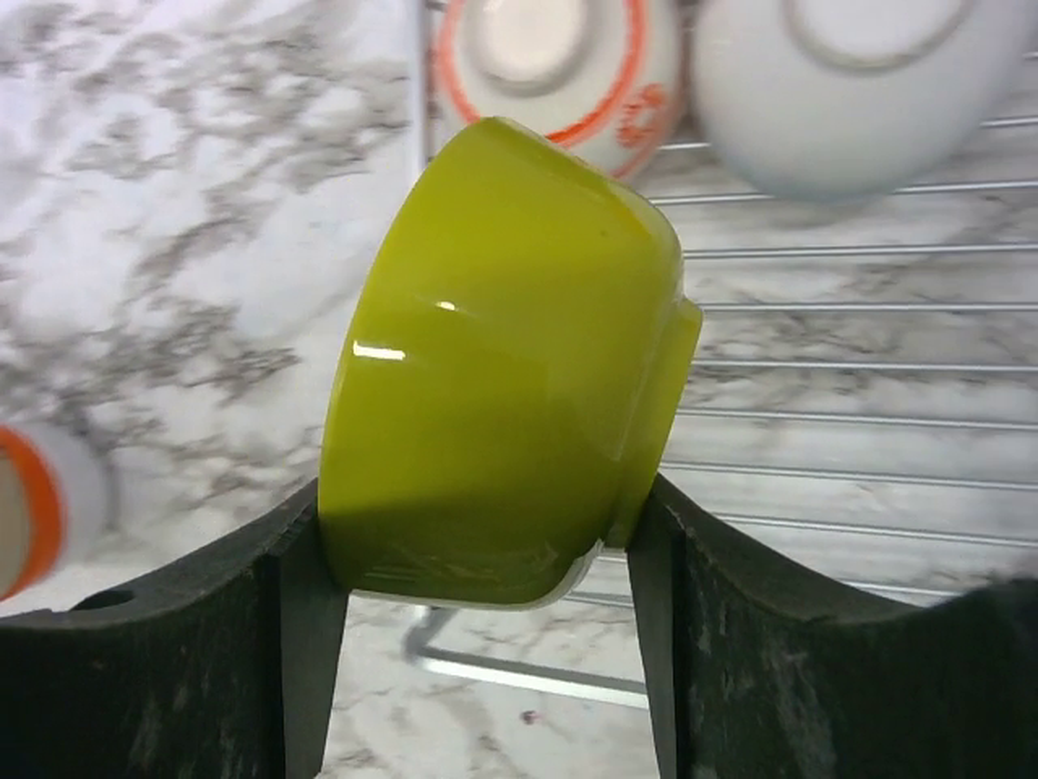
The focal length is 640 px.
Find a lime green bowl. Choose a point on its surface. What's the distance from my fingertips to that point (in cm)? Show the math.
Where the fingertips would meet: pixel (498, 477), depth ≈ 14.9 cm
Lime green bowl: pixel (495, 390), depth ≈ 9.8 cm
Ahead = object depth - fingertip depth = 9.8 - 14.9 = -5.1 cm
Right of the fingertips ≈ 0.1 cm
Down from the fingertips ≈ -2.0 cm
Distance = √(ahead² + right² + down²) = √((-5.1)² + 0.1² + (-2.0)²) = 5.5 cm
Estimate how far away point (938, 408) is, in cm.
29.7
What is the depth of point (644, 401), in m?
0.108
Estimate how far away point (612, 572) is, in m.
0.353
